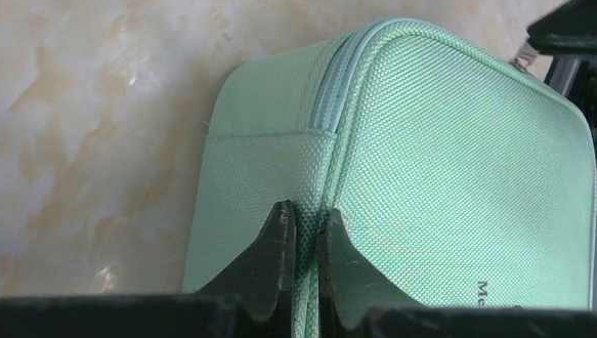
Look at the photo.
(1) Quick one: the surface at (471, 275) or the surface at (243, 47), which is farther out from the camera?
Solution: surface at (243, 47)
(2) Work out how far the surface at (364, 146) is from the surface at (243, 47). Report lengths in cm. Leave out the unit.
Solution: 10.6
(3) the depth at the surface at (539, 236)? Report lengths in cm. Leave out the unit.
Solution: 21.1
